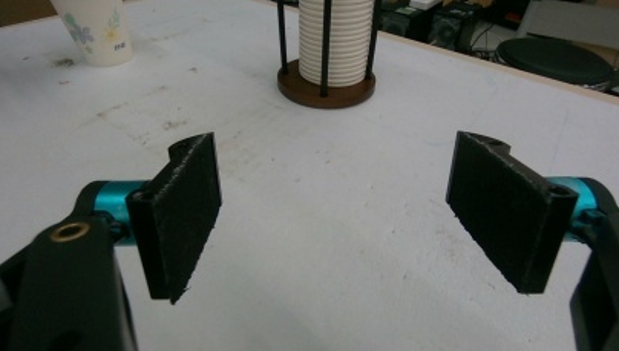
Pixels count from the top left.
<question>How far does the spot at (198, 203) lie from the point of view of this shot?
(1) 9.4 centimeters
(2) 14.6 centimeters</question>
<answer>(1)</answer>
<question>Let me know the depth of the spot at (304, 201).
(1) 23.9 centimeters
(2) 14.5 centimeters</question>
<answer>(1)</answer>
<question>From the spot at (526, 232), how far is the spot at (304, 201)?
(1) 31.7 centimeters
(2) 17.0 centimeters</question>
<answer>(2)</answer>
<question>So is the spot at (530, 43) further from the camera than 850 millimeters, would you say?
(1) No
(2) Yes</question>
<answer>(2)</answer>
